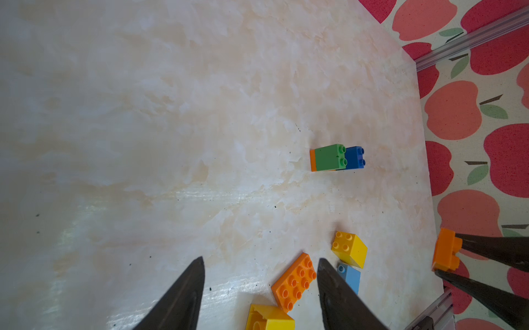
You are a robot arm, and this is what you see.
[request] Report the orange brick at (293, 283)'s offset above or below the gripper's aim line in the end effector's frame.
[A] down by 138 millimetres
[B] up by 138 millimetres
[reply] [A] down by 138 millimetres
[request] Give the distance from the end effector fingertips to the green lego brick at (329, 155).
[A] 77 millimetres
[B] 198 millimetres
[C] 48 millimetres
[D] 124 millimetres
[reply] [B] 198 millimetres
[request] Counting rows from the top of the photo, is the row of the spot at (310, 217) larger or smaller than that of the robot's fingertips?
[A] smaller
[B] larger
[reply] [A] smaller
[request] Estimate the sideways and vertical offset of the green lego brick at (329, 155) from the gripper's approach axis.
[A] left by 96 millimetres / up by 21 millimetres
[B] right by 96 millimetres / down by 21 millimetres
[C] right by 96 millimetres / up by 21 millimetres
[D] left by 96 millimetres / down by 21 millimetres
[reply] [B] right by 96 millimetres / down by 21 millimetres
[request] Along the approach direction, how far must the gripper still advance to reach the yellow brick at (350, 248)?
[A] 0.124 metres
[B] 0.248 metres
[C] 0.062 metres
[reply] [A] 0.124 metres
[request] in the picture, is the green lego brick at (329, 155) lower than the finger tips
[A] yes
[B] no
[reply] [B] no
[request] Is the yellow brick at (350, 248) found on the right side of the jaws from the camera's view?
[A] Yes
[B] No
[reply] [A] Yes
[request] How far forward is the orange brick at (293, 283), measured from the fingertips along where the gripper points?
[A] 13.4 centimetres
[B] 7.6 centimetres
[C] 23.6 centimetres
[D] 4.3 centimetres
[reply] [B] 7.6 centimetres
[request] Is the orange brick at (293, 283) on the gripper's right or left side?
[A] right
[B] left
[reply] [A] right
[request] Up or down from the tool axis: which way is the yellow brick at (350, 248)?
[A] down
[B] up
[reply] [A] down
